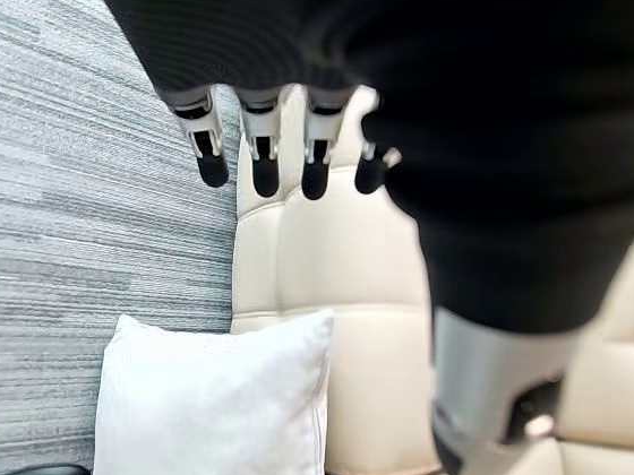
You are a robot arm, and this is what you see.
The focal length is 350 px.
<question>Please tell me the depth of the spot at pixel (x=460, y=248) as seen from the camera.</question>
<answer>Approximately 0.063 m.</answer>
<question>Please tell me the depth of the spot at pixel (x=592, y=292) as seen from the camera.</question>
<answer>Approximately 0.062 m.</answer>
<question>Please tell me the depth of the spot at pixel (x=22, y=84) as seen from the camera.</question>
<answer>Approximately 0.672 m.</answer>
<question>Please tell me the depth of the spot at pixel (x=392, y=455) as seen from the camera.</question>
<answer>Approximately 0.397 m.</answer>
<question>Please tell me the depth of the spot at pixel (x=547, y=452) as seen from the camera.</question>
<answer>Approximately 0.561 m.</answer>
